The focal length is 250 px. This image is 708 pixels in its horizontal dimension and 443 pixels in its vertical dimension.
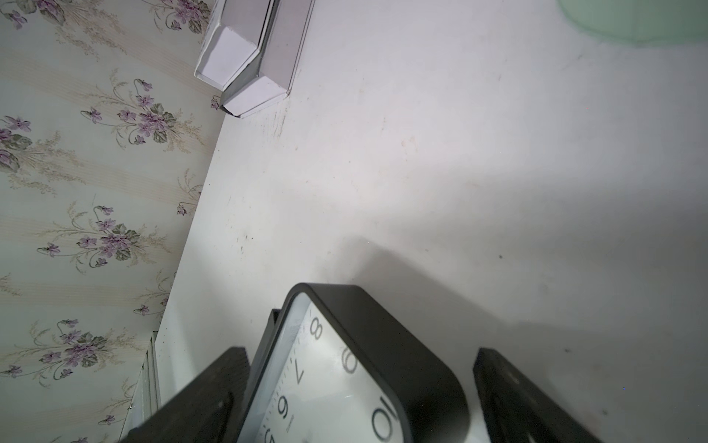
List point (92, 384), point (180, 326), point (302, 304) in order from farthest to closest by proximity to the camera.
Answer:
point (92, 384), point (180, 326), point (302, 304)

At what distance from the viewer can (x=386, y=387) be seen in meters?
0.090

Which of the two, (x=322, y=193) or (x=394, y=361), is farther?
(x=322, y=193)

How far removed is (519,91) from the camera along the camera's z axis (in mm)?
119

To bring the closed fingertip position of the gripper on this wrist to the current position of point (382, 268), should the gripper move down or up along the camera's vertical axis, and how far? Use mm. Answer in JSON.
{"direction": "up", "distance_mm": 23}

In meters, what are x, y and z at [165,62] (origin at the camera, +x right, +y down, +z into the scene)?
(-0.375, -0.288, 0.485)

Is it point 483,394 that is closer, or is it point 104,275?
point 483,394

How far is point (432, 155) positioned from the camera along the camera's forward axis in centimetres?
14.5

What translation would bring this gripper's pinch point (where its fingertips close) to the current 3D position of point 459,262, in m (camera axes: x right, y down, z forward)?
(0.050, -0.031, 0.027)

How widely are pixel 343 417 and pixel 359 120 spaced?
0.593ft

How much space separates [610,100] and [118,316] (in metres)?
0.764

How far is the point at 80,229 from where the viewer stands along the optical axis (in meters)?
0.457

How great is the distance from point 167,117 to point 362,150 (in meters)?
0.522

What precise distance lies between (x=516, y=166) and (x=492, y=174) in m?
0.010

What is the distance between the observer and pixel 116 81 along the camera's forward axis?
447mm

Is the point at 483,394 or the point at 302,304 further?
the point at 302,304

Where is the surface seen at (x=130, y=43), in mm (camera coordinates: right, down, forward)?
(-411, -299, 450)

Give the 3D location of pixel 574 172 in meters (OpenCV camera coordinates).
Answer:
(0.086, -0.018, 0.098)

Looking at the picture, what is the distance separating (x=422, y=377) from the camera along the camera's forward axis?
10.1 cm

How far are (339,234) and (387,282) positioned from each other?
0.184 feet

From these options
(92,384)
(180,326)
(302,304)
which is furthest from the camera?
(92,384)

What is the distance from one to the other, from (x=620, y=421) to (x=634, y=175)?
0.248 feet

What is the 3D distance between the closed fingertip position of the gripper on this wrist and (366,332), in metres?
0.021

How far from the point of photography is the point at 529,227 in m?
0.105

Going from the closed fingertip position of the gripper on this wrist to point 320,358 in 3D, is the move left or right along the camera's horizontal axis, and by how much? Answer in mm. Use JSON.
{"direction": "left", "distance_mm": 20}

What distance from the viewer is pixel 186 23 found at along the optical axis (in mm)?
493

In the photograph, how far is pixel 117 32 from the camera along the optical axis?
1.432 ft
